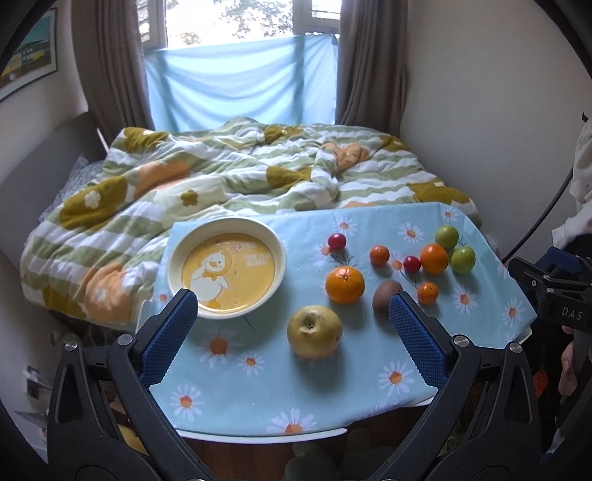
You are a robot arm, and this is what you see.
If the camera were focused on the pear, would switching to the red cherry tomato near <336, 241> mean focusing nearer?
no
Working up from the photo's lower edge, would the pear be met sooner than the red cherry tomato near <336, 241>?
yes
